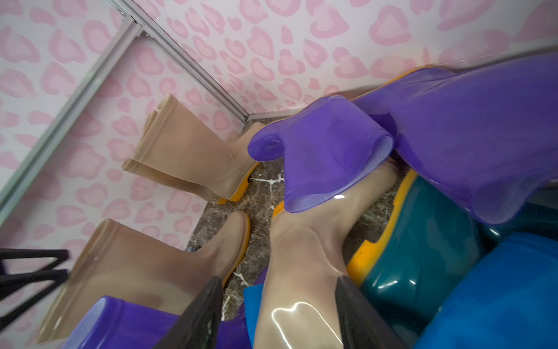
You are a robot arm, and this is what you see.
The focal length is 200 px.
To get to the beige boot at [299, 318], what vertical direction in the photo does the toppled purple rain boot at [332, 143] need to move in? Down.
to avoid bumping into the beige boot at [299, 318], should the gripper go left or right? Left.
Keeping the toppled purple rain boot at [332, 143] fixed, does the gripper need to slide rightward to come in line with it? Yep.
